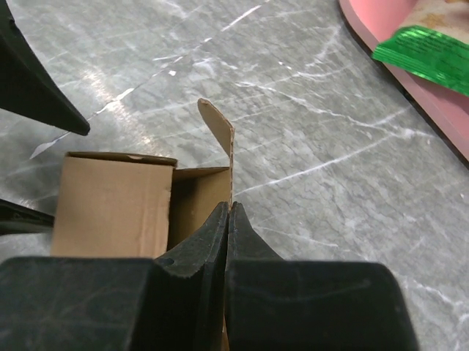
Prompt: Would tapping the box near (127, 205) from the left move it closer to the middle of the image?
A) no
B) yes
Response: B) yes

Prompt: If you cut the picture in two and binned the half with the part of the box near (127, 205), which half, right or left, did you bin?
A) right
B) left
Response: B) left

